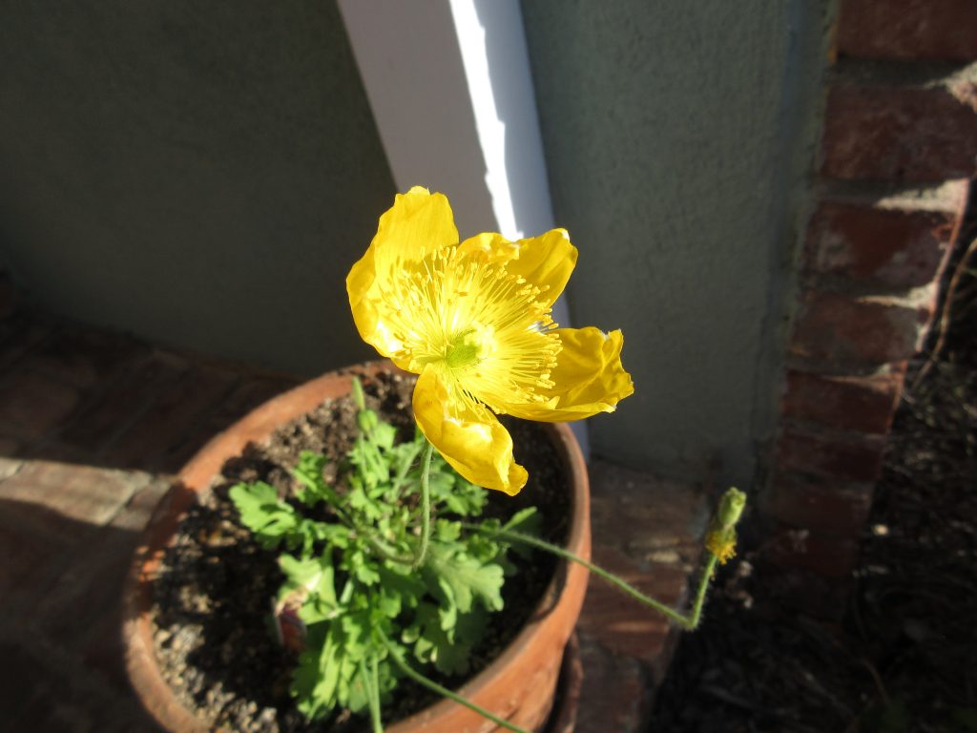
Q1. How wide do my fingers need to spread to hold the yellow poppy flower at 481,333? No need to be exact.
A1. 3 inches.

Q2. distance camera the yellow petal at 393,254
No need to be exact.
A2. 14 inches.

